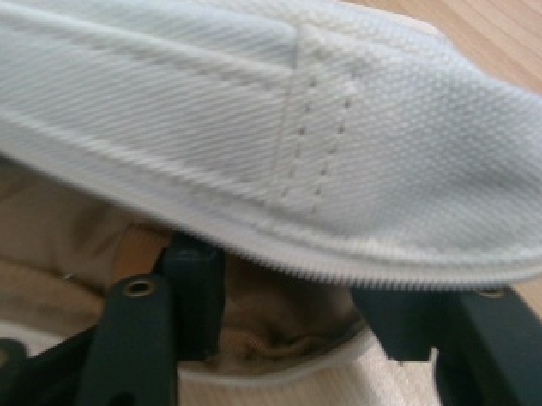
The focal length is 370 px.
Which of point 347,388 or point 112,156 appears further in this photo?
point 347,388

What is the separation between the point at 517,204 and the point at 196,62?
0.05 metres

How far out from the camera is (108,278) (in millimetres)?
98

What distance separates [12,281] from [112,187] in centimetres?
7.2

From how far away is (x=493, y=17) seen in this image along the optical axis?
0.570 ft

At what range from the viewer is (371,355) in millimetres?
96

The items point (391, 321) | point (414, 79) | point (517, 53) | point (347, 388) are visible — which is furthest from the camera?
point (517, 53)

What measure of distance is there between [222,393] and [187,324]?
1.11 inches

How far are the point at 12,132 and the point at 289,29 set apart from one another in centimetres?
5.0

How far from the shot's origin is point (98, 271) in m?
0.10

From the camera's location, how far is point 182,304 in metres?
0.07

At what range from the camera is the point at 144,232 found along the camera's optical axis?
3.66 inches

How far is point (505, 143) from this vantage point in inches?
2.23

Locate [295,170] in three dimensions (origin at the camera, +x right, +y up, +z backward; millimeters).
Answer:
(4, 5, -56)

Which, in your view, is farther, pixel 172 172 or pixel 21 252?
pixel 21 252

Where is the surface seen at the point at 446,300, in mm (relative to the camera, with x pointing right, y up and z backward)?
(33, -18, -70)

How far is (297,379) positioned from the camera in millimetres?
95

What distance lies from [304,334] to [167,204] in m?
0.06

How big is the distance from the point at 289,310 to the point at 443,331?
0.125 feet

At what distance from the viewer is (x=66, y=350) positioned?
6.0 centimetres

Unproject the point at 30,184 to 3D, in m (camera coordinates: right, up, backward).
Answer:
(-0.082, 0.006, -0.123)

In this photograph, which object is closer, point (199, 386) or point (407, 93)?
point (407, 93)

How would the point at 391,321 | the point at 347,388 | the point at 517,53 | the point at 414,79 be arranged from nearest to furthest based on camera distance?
the point at 414,79 → the point at 391,321 → the point at 347,388 → the point at 517,53
